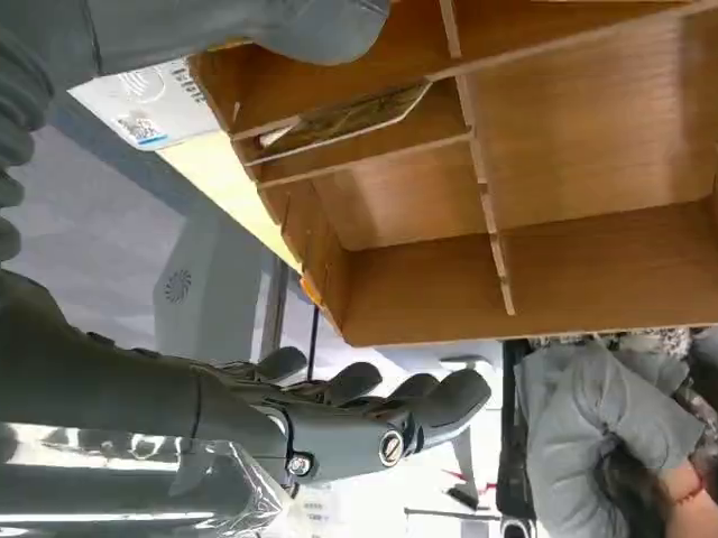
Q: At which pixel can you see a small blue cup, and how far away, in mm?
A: No small blue cup in view.
Q: Determine whether the tray located at 562,192 is located at a distance greater than 400 mm from the camera. Answer yes or no.
A: No.
Q: What is the distance between the camera and the spot at 700,342?
A: Roughly 814 mm.
